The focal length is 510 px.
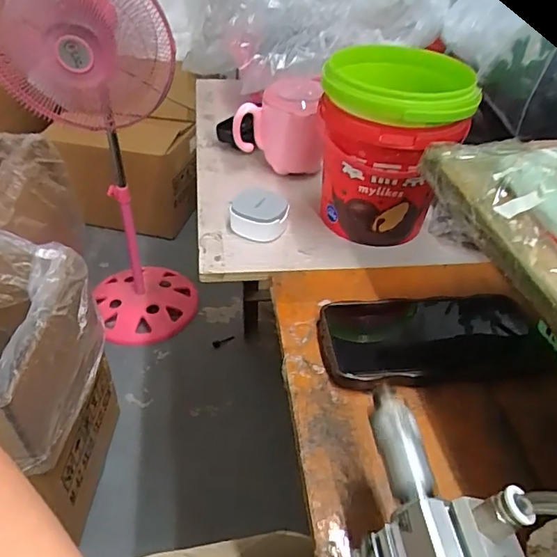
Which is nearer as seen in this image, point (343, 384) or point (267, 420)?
point (343, 384)

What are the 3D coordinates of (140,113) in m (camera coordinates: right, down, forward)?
(-0.303, -0.361, 1.108)

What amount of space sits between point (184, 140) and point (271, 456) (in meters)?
0.955

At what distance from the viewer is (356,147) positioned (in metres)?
0.439

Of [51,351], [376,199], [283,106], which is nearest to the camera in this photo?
[376,199]

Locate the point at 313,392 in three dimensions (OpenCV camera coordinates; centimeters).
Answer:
(2.5, 8.2, 36.2)

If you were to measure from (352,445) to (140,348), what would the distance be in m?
1.061

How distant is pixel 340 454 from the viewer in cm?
32.6

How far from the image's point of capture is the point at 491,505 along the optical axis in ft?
0.653

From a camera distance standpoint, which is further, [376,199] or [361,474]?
[376,199]

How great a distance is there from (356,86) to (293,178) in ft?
0.639

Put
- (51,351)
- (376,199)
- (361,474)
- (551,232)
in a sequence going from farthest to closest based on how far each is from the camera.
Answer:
(51,351) → (376,199) → (361,474) → (551,232)

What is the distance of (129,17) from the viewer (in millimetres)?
917

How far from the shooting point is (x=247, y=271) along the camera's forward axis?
0.464 metres

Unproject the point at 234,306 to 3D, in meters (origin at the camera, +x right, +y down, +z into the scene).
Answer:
(-0.123, 0.080, 1.435)

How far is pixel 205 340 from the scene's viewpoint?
52.48 inches

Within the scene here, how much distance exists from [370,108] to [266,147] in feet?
0.630

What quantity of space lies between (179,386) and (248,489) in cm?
30.3

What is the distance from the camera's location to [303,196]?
22.38 inches

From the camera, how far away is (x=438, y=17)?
65.3cm

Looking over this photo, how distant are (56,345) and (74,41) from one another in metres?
0.528

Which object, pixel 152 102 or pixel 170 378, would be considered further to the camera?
pixel 170 378

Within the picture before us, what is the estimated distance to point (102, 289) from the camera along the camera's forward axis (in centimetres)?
144.5
